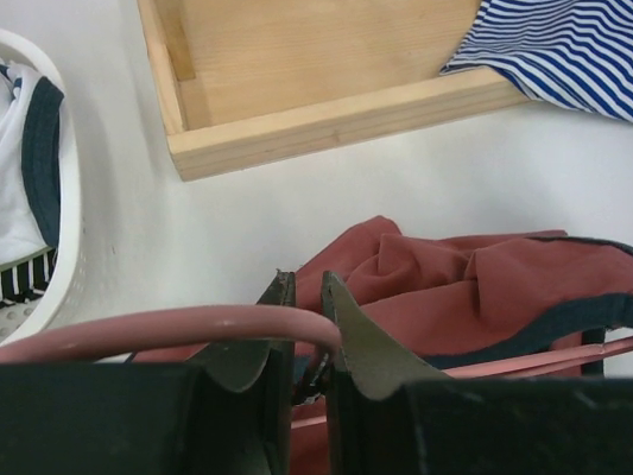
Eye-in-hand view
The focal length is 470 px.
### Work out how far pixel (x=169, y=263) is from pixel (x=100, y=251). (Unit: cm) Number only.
5.5

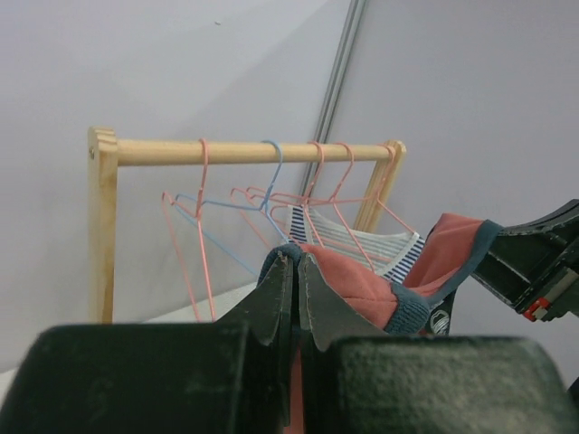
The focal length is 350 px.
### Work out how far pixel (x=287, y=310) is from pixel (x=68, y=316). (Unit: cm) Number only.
82.4

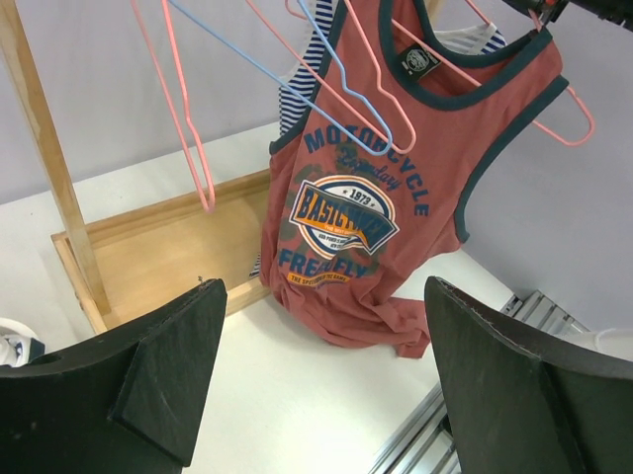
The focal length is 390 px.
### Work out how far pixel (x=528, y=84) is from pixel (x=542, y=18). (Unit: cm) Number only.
6.3

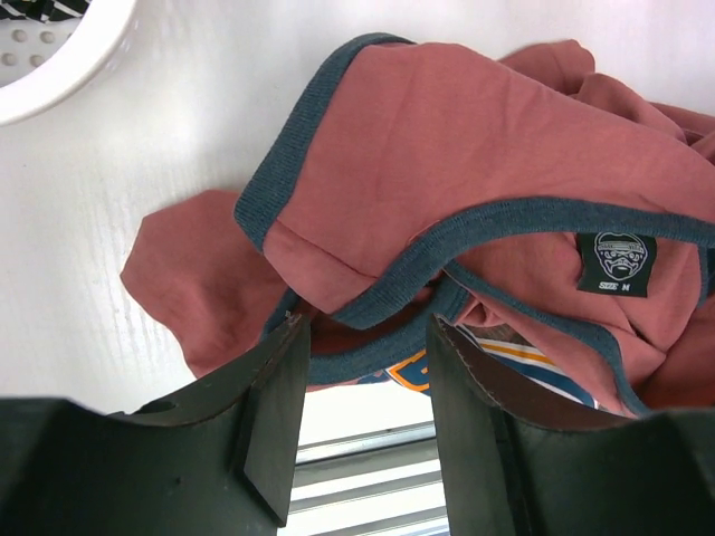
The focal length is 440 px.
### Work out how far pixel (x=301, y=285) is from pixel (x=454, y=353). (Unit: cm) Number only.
8.5

